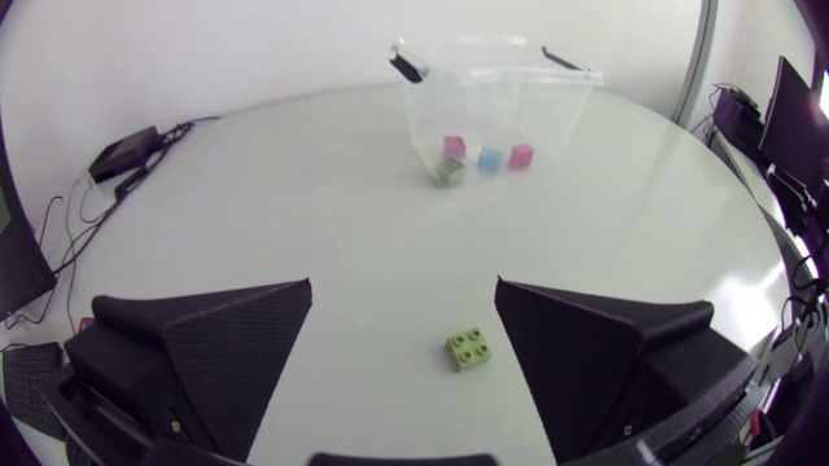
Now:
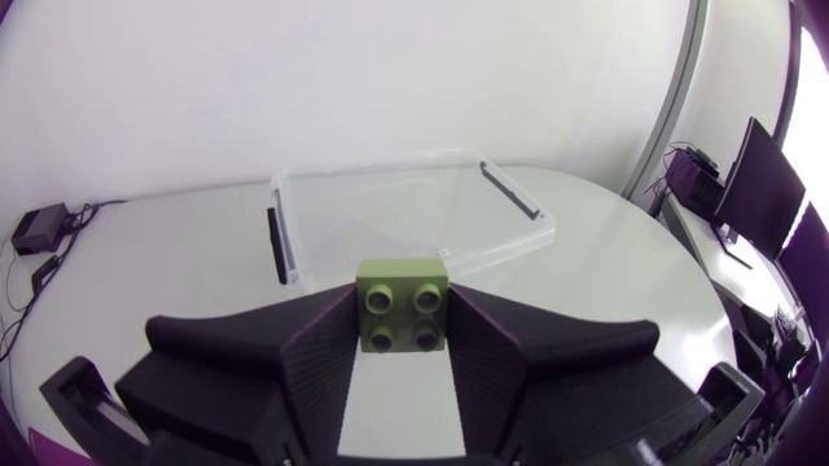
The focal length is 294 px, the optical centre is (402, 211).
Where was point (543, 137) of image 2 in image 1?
[595, 65]
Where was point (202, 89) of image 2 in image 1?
[305, 17]
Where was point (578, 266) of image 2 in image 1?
[634, 155]
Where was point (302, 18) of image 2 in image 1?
out of view
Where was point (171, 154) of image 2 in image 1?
[274, 73]
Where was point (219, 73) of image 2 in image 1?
[320, 3]
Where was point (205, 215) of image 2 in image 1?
[309, 116]
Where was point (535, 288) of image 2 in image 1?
[600, 161]
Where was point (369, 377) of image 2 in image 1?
[473, 203]
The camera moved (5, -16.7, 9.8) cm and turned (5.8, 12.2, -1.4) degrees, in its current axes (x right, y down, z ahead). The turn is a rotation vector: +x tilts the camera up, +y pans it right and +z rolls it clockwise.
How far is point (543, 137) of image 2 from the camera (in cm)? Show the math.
Match in image 1: (595, 65)
Lens distortion: too large to triangulate
Estimated depth: about 79.9 cm
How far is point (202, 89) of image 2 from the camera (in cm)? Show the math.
Match in image 1: (305, 17)
Lens distortion: too large to triangulate
Estimated depth: about 42.1 cm
